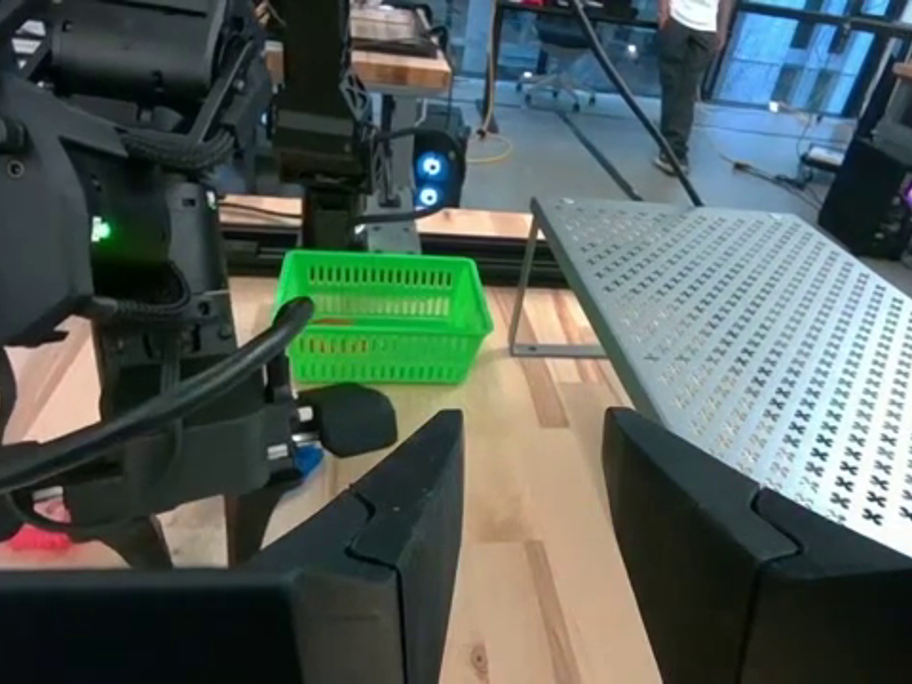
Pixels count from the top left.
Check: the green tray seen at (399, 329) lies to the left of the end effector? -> yes
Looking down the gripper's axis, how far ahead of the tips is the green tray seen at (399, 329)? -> about 12.2 in
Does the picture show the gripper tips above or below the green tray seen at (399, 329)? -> below
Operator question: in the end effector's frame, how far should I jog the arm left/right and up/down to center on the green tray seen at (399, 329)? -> left: 2.8 in and down: 3.4 in
